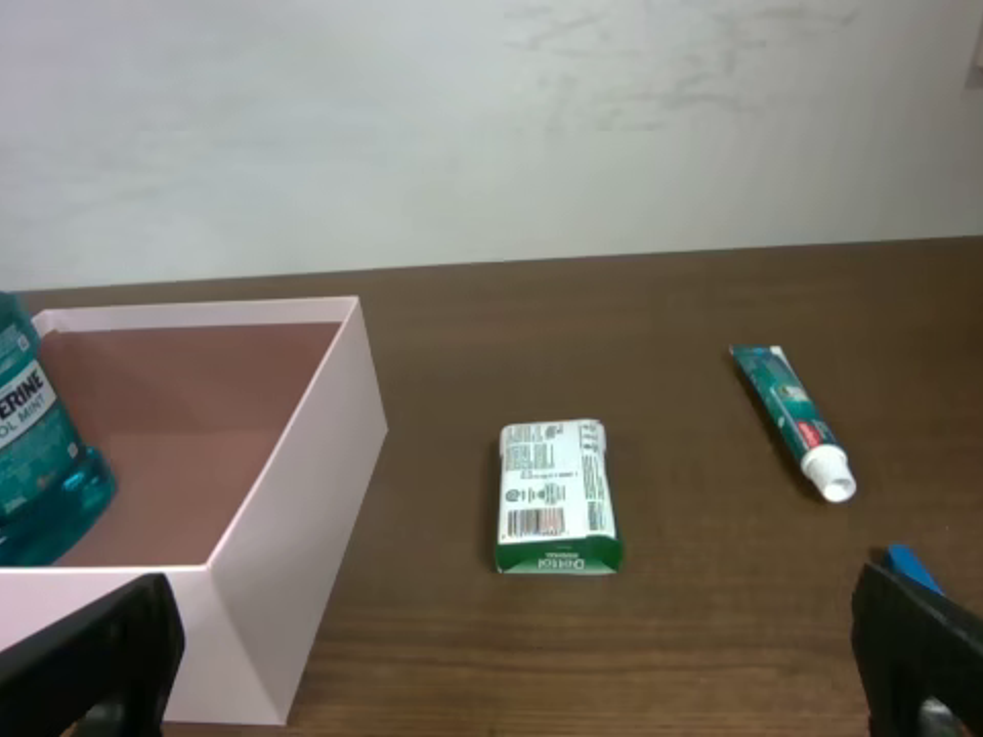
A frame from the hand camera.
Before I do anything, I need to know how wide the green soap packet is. 5.1 cm
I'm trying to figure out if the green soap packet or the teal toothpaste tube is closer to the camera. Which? The green soap packet
